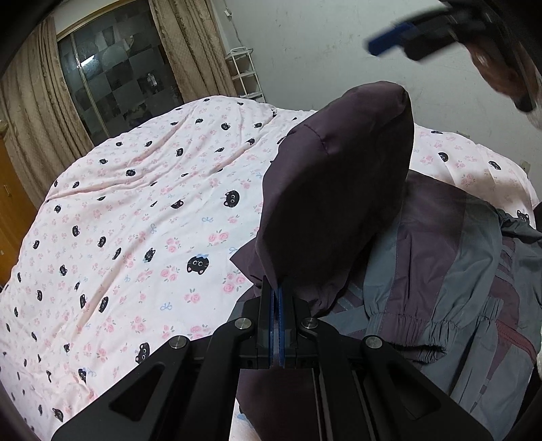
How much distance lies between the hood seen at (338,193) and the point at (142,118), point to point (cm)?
203.0

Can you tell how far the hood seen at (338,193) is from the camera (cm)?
10.8

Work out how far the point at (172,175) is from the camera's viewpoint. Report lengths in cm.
55.6

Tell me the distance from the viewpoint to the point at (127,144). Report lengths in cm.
56.6

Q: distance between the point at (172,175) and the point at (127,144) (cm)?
26.3

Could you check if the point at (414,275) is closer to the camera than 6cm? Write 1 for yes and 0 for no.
0

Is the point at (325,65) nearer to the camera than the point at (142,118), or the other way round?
point at (325,65)

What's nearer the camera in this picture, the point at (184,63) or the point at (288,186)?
point at (288,186)

